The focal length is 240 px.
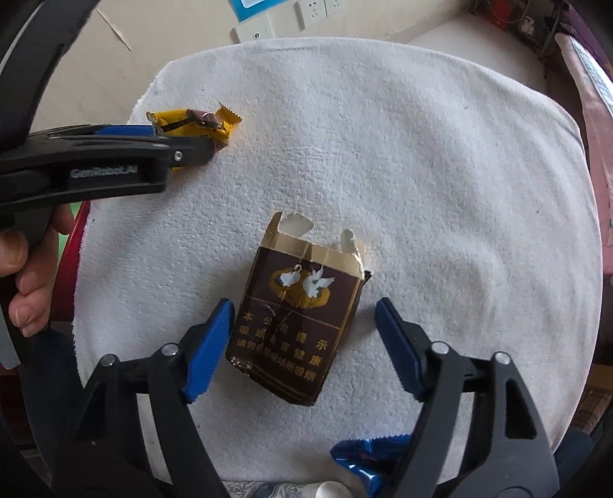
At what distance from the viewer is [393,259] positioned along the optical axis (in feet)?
0.405

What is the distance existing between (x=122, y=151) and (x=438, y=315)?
6.69 inches

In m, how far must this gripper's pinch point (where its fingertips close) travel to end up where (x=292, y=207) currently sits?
0.057

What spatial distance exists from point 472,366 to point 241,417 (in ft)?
0.439

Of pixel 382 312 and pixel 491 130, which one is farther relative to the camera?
pixel 491 130

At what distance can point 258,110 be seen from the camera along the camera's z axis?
0.157 metres

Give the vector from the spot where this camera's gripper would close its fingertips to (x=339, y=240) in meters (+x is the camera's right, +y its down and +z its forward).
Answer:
(0.018, -0.037, 0.001)

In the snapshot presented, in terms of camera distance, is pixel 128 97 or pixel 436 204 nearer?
pixel 436 204

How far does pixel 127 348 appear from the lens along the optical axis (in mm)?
135

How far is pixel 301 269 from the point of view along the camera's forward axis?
0.335 feet

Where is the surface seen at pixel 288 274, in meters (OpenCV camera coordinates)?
(-0.007, 0.015, 0.103)

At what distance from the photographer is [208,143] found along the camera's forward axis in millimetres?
132

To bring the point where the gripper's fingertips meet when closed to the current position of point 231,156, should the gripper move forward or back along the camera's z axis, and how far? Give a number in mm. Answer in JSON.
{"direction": "forward", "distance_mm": 22}

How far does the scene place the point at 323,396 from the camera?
11.3 cm

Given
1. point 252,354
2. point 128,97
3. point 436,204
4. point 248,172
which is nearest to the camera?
point 252,354

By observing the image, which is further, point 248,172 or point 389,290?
point 248,172

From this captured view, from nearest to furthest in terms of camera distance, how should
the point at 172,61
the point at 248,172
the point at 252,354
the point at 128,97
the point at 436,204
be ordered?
the point at 252,354, the point at 436,204, the point at 248,172, the point at 172,61, the point at 128,97

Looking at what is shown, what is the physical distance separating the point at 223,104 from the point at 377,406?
9.60 inches

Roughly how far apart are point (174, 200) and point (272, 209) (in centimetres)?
7.8

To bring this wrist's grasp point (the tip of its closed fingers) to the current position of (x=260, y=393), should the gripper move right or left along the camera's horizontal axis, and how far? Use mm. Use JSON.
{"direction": "left", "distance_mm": 28}

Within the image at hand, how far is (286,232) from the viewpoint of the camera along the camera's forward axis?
4.37 inches

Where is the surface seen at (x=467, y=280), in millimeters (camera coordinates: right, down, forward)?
(96, 23, 114)

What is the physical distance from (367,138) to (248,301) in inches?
4.78

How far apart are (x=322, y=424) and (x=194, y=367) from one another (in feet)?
0.306

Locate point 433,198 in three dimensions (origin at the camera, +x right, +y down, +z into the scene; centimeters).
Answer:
(7.8, -2.6, 12.6)

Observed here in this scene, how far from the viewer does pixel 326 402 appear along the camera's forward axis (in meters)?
0.112

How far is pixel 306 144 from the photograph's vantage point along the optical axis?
144mm
